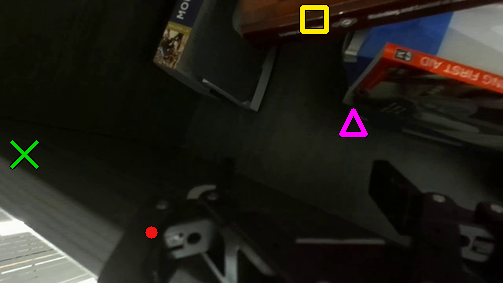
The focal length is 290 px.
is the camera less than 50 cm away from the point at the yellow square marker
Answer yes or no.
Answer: yes
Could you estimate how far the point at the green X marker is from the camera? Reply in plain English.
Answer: About 18.6 cm.
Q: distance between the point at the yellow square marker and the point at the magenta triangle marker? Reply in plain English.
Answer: They're about 25.9 cm apart.
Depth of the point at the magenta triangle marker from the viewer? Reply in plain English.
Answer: 44.3 cm.
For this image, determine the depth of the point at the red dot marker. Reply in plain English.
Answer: It's roughly 9.4 cm from the lens.
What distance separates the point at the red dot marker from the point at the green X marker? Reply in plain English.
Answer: Estimated: 14.8 cm.
